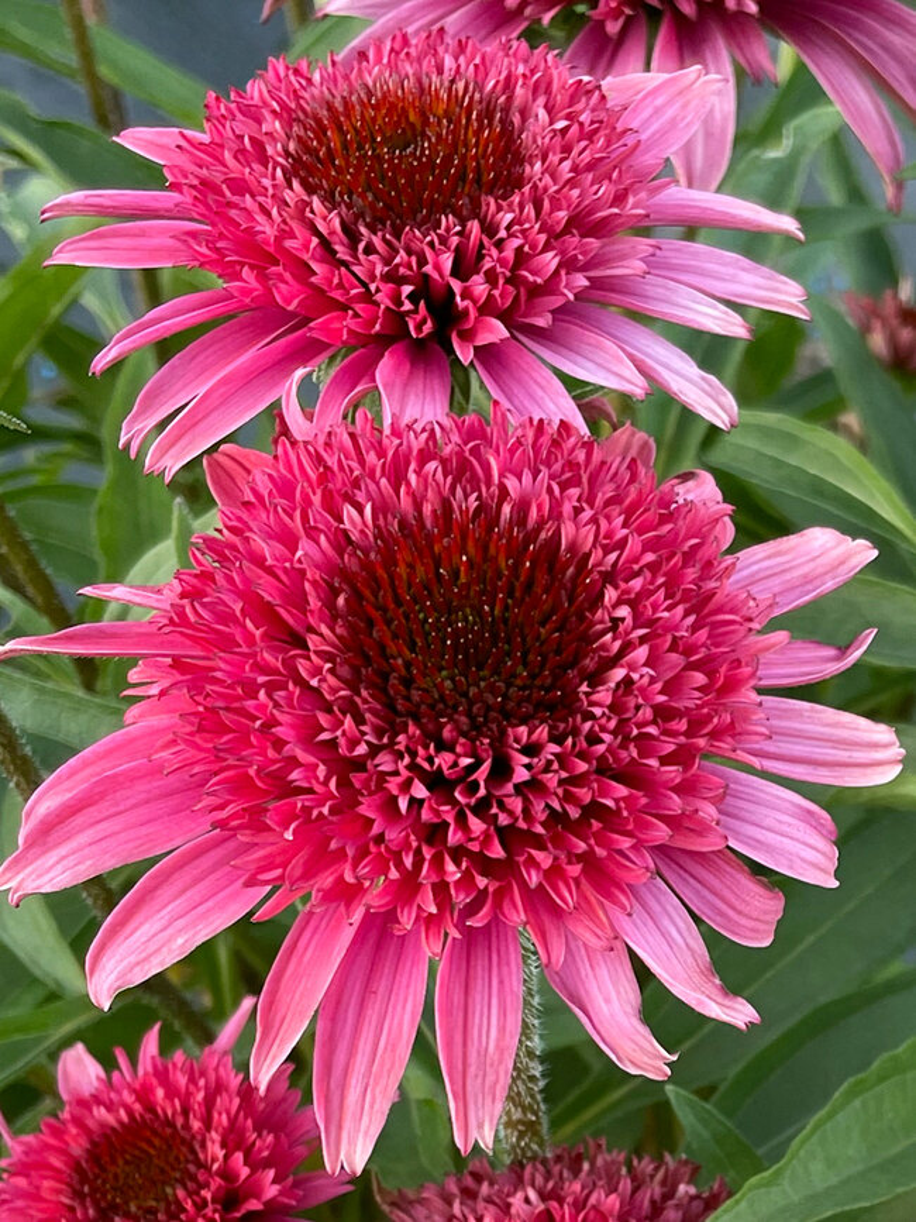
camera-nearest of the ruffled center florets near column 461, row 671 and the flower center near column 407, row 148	the ruffled center florets
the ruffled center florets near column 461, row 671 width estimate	5.6 cm
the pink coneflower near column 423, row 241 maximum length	7.8 cm
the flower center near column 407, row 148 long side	2.5 cm
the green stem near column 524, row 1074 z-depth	20.3 cm
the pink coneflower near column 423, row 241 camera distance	21.0 cm
